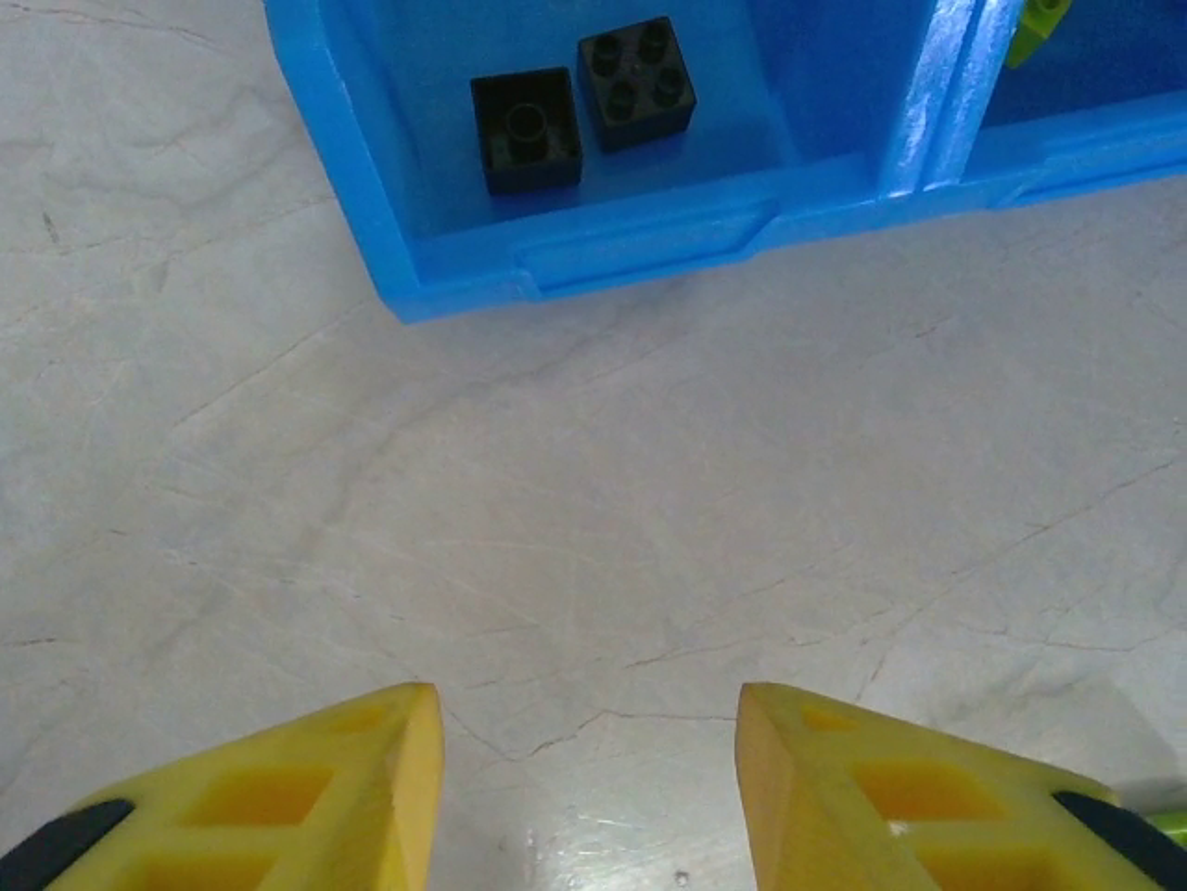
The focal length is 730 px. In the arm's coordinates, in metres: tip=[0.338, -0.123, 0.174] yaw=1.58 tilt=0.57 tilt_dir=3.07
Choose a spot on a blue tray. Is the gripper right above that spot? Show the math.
Blue tray: at (612, 232)
Going straight down, the gripper lands at: (564, 606)
Offset right in the picture ≈ 0.013 m
Offset up in the picture ≈ 0.106 m
Picture right, in the arm's axes = (cos(yaw), sin(yaw)) = (cos(1.58), sin(1.58)) = (-0.009, 1.000)
Picture up, in the arm's axes = (-sin(yaw), cos(yaw)) = (-1.000, -0.009)
Move = offset right * picture right + offset up * picture up = 0.013 * (-0.009, 1.000) + 0.106 * (-1.000, -0.009) = (-0.106, 0.012) m
Goal = tip + move = (0.338, -0.123) + (-0.106, 0.012) = (0.232, -0.111) m
Length of the move = sqrt((-0.106)^2 + 0.012^2) = 0.107 m
Lined up (within 0.02 m)? 0.107 >= 0.02, so no
